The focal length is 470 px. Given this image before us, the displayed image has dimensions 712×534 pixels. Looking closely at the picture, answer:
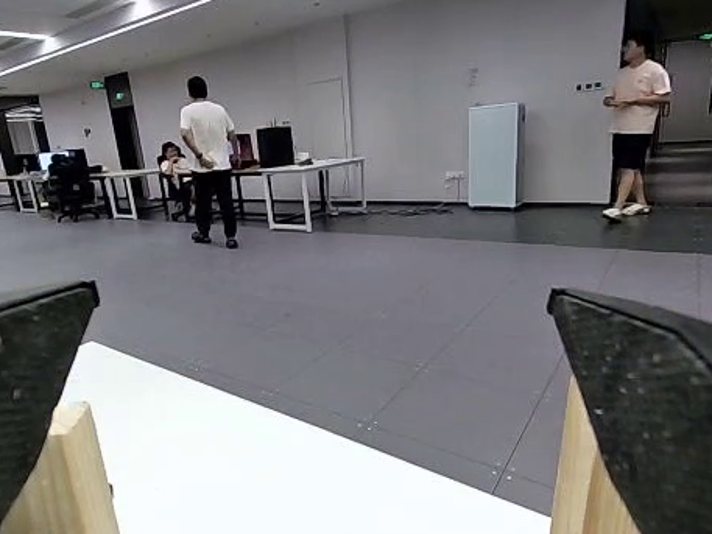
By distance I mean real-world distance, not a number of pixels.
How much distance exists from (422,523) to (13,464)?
0.381 m

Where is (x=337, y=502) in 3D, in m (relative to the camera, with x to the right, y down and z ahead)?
(-0.017, 0.205, 0.414)

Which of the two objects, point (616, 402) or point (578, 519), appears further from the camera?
point (578, 519)

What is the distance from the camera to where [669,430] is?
2.66 inches

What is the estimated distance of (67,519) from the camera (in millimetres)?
148

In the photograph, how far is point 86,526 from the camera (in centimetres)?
15.1

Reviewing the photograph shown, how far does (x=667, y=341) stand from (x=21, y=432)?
96 millimetres

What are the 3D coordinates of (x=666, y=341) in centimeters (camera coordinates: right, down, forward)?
(4.3, 1.0, 6.9)

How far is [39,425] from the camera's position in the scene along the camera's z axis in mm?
76

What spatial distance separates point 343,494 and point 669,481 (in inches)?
15.67

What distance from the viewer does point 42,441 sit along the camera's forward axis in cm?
7.8

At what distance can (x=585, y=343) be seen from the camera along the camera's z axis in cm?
8.7

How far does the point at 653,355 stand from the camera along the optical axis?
7.1cm

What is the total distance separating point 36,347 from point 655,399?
0.095 metres

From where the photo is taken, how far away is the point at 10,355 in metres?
0.068

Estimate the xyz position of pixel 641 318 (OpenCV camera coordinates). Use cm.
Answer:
(4.2, 0.8, 7.4)

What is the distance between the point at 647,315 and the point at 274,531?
0.394m

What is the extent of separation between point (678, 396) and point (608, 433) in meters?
0.019

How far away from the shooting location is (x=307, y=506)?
41.1 cm
